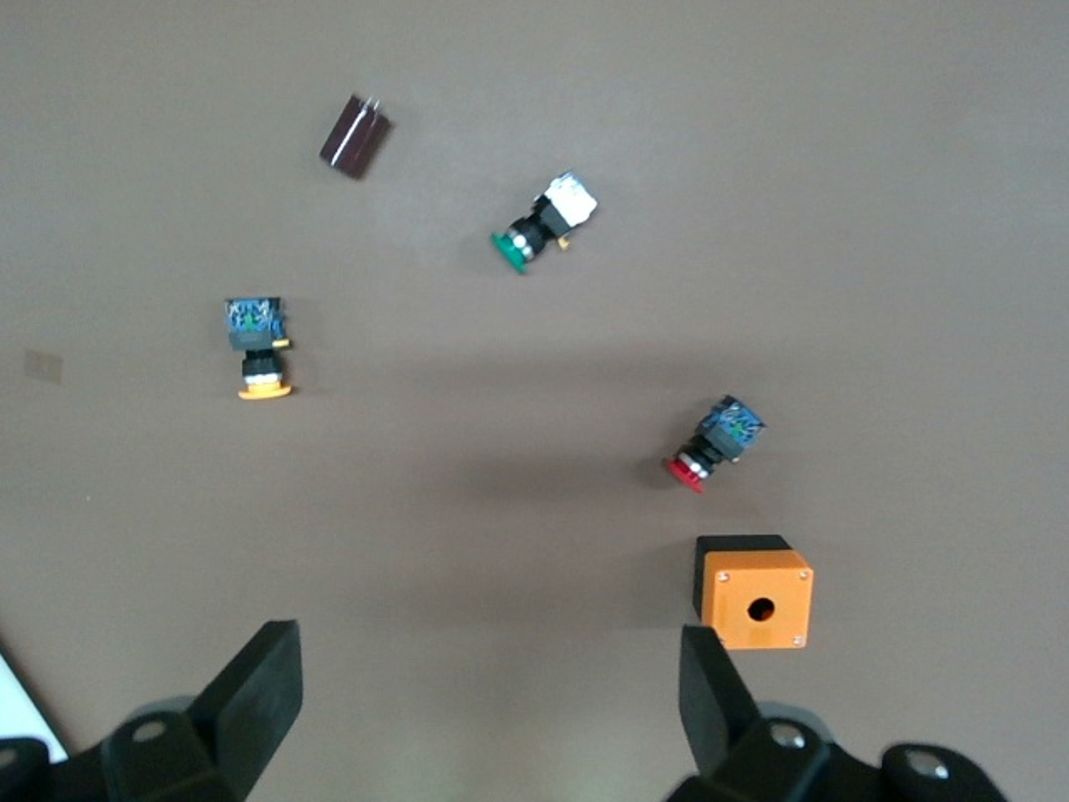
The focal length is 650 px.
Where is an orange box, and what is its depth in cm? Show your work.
Position in the image: (752, 580)
Endpoints: (754, 535), (754, 647)
Size in the image = 647 - 535 = 112 px
Real size: about 9.1 cm
Depth = focal length * real size / size in the image = 650 * 9.1 / 112 = 52.8 cm
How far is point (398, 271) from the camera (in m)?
0.51
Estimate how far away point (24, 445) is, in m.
0.54
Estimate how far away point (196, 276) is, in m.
0.51
